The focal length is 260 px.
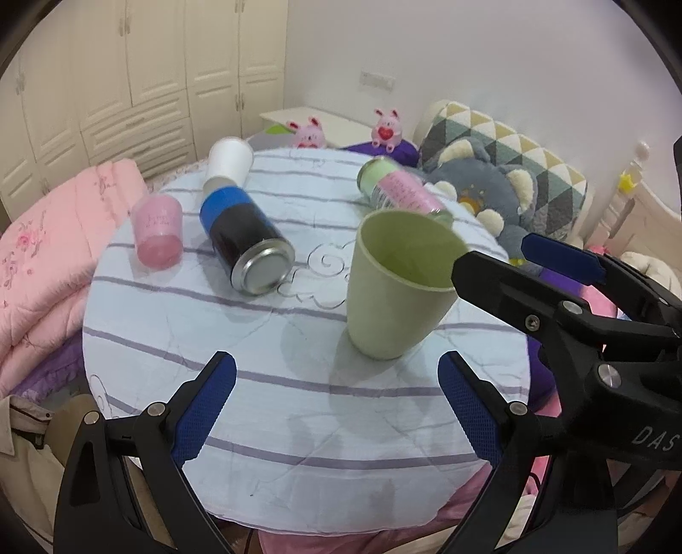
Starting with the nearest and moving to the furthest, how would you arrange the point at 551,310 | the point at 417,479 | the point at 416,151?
the point at 551,310 → the point at 417,479 → the point at 416,151

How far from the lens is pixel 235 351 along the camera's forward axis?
20.1cm

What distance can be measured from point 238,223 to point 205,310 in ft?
0.282

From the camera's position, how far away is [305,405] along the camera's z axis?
0.178m

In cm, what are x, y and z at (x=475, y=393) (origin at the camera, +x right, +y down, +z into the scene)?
(4.9, 3.9, 7.6)

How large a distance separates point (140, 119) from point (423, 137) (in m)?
1.708

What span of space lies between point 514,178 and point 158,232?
3.003 feet

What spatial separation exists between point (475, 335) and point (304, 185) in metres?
0.306

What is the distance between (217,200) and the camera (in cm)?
24.1

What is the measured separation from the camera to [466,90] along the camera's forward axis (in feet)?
2.690

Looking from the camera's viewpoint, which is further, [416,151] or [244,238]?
[416,151]

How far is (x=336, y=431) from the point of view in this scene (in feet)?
0.547

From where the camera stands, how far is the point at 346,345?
0.215 metres

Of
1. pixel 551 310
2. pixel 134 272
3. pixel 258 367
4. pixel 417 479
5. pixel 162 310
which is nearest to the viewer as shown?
pixel 551 310

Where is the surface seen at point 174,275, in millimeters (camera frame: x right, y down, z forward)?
(-172, -6, 246)

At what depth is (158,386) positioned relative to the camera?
0.552ft

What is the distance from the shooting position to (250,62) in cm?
134.7

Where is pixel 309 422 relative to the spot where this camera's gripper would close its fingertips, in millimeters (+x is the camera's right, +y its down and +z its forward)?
(-18, 68, 39)

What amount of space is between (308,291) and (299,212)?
126mm

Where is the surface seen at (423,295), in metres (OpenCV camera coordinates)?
(0.047, 0.008, 0.135)

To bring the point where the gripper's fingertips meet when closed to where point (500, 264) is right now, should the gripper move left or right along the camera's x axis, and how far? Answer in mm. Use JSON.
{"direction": "right", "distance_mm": 55}

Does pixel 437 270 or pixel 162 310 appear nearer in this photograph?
pixel 437 270

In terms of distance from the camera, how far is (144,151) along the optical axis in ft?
4.211

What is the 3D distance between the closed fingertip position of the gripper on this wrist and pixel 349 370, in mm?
80

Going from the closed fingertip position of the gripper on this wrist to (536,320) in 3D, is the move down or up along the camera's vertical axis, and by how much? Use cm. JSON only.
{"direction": "up", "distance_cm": 2.3}

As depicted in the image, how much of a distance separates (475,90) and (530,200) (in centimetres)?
57.8

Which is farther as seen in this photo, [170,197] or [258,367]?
[170,197]
